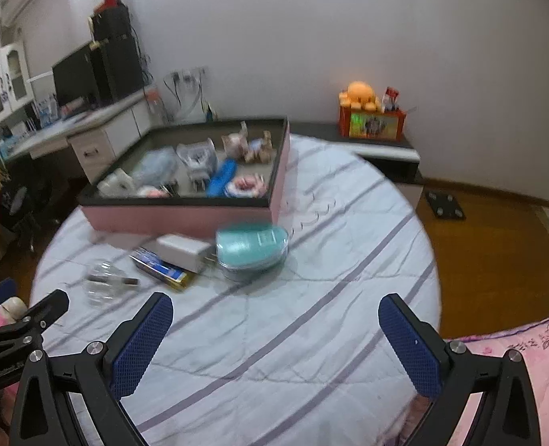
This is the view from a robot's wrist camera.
Operator: What's the camera depth reading for the teal round container at x=253, y=248? Give it in mm.
Robot: 226
Operator: Find out if the point at x=418, y=256 is farther than 100 mm from the camera
Answer yes or no.
Robot: Yes
Operator: Give me the direct distance from the teal round container at x=253, y=248 to the point at x=441, y=138. Give it in mm.
Robot: 1584
Operator: Estimate depth: the orange plush at x=361, y=98. Give it in mm.
Robot: 1018
Operator: Need depth of the white charger at x=179, y=250 from the camera. Give it in mm.
Robot: 228
